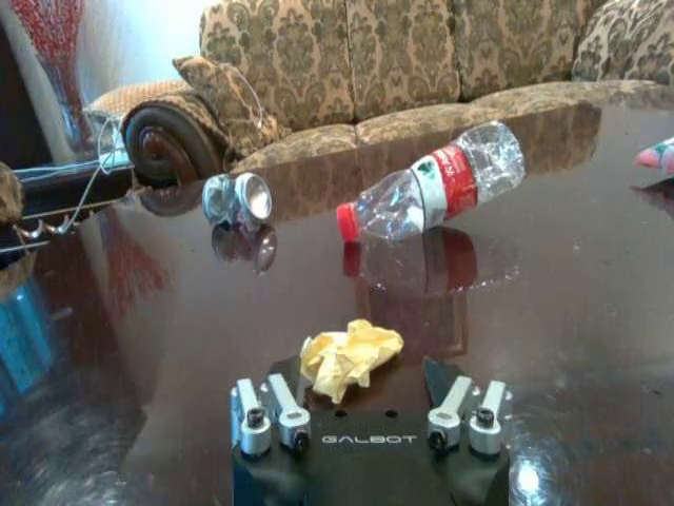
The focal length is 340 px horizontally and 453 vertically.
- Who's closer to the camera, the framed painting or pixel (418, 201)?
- I can't answer that: there isn't a framed painting in the photo.
- Point to a small crumpled yellow paper scrap.
- (350, 355)
